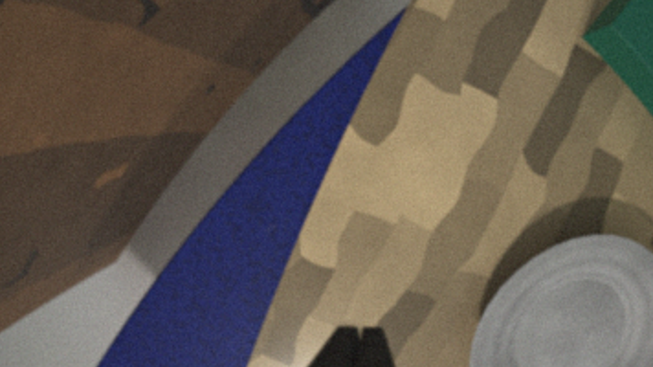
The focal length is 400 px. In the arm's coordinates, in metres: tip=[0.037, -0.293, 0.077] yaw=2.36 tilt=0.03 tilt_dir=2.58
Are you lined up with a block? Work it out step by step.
Block: at (652, 57)
Where the gripper would land: (374, 228)
Gap right in the picture ≈ 0.142 m
Gap up in the picture ≈ 0.098 m
Picture right, in the arm's axes = (cos(yaw), sin(yaw)) = (cos(2.36), sin(2.36)) = (-0.710, 0.704)
Picture up, in the arm's axes = (-sin(yaw), cos(yaw)) = (-0.704, -0.710)
Move = gap right × picture right + gap up × picture up = 0.142 × (-0.710, 0.704) + 0.098 × (-0.704, -0.710) = (-0.170, 0.030) m
Goal = tip + move = (0.037, -0.293) + (-0.170, 0.030) = (-0.133, -0.263) m
Length of the move = √((-0.170)² + 0.030²) = 0.173 m
Lined up (within 0.02 m)? 0.173 ≥ 0.02, so no
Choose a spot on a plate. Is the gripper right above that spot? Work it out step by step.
Plate: at (573, 334)
Where the gripper would land: (374, 228)
Gap right in the picture ≈ 0.126 m
Gap up in the picture ≈ -0.070 m
Picture right, in the arm's axes = (cos(yaw), sin(yaw)) = (cos(2.36), sin(2.36)) = (-0.710, 0.704)
Picture up, in the arm's axes = (-sin(yaw), cos(yaw)) = (-0.704, -0.710)
Move = gap right × picture right + gap up × picture up = 0.126 × (-0.710, 0.704) + (-0.070) × (-0.704, -0.710) = (-0.040, 0.138) m
Goal = tip + move = (0.037, -0.293) + (-0.040, 0.138) = (-0.003, -0.155) m
Length of the move = √((-0.040)² + 0.138²) = 0.144 m
Lined up (within 0.02 m)? 0.144 ≥ 0.02, so no
